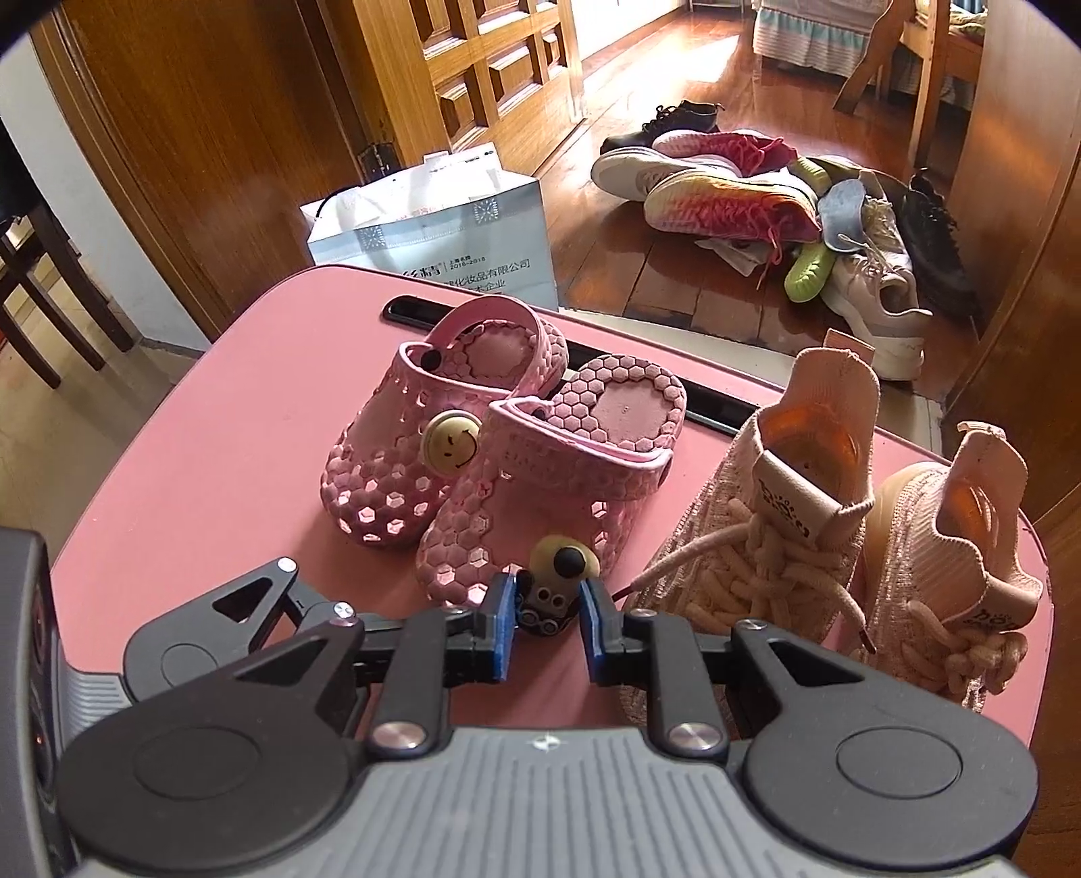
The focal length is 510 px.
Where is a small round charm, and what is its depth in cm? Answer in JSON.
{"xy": [448, 443], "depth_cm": 19.7}
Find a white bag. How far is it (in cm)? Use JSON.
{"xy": [459, 221], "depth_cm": 39.7}
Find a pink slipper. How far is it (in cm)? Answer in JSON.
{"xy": [396, 461], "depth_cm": 20.5}
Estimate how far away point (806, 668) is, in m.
0.073
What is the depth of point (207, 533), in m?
0.247
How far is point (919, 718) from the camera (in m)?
0.050
